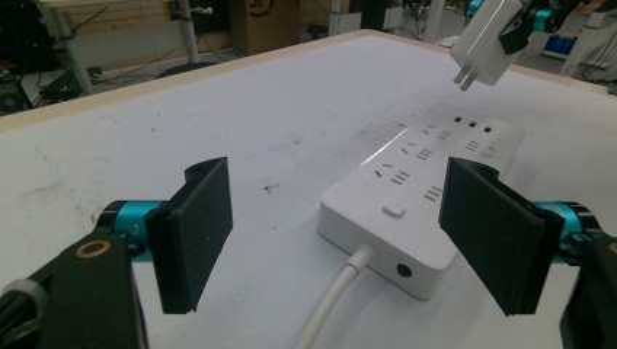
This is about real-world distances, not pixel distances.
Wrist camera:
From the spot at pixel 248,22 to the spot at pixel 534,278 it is 267.1 cm.
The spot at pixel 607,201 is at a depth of 26.8 cm.
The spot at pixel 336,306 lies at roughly 18.2 cm from the camera.
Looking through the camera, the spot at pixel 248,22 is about 240.7 cm away.
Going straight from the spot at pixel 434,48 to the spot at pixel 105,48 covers 155.8 cm.
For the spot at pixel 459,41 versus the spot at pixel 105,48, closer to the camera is the spot at pixel 459,41.
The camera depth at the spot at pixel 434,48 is 61.7 cm.
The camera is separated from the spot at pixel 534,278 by 7.0 cm.
